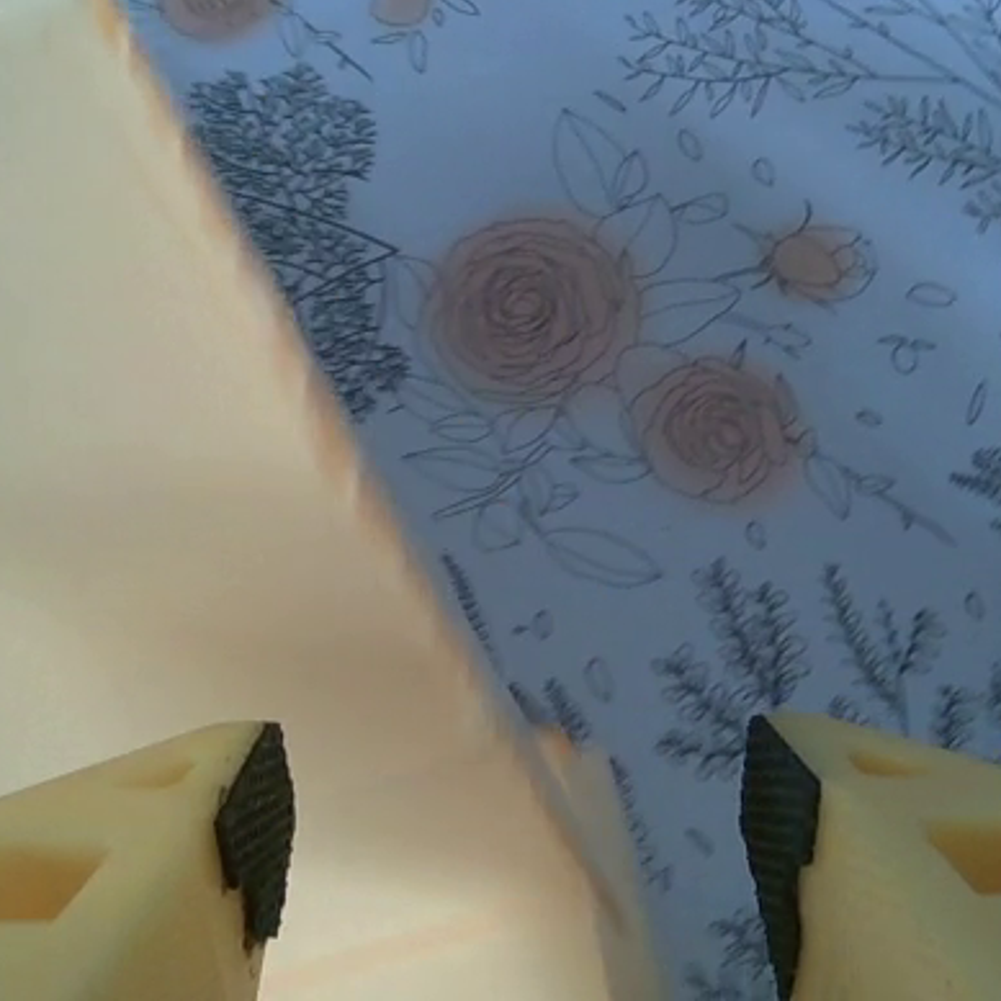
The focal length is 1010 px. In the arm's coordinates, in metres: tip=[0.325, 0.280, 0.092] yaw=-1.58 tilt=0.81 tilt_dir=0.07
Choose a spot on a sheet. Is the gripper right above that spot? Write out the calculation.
Sheet: at (793, 243)
Where the gripper would land: (553, 766)
Offset right in the image ≈ 0.049 m
Offset up in the image ≈ 0.093 m
Image right, in the arm's axes = (cos(yaw), sin(yaw)) = (cos(-1.58), sin(-1.58)) = (-0.009, -1.000)
Image up, in the arm's axes = (-sin(yaw), cos(yaw)) = (1.000, -0.009)
Move = offset right · image right + offset up · image up = 0.049 · (-0.009, -1.000) + 0.093 · (1.000, -0.009) = (0.093, -0.050) m
Target = tip + move = (0.325, 0.280) + (0.093, -0.050) = (0.418, 0.230) m
Distance to move = √(0.093² + (-0.050)²) = 0.106 m
Lined up (within 0.02 m)? 0.106 ≥ 0.02, so no
